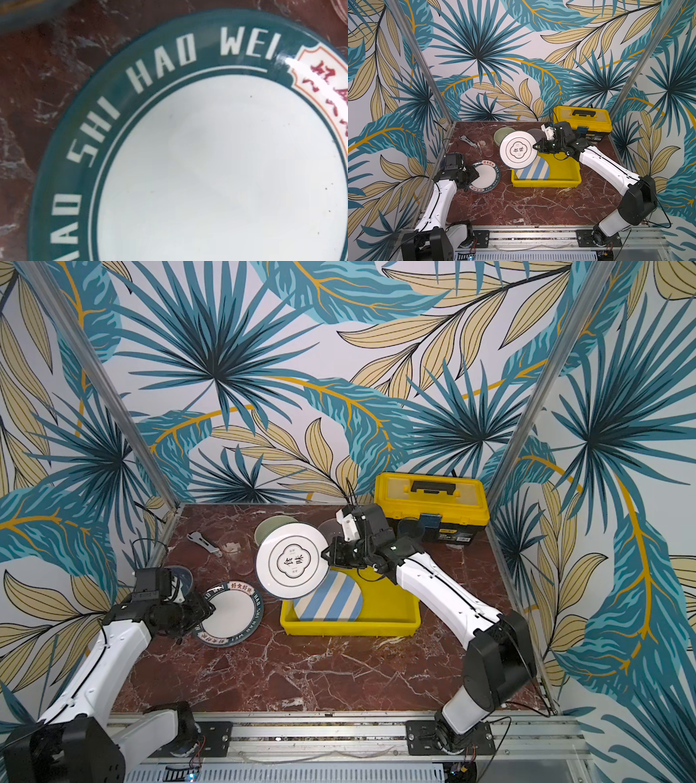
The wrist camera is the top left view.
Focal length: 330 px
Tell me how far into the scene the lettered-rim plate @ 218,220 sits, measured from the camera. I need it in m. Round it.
Roughly 0.17 m
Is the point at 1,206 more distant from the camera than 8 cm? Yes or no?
Yes
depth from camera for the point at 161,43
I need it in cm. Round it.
Roughly 15 cm
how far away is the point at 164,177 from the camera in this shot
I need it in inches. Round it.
Roughly 7 in
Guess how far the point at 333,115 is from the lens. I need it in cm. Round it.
Roughly 19 cm
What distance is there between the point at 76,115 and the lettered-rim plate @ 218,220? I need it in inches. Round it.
Roughly 3 in
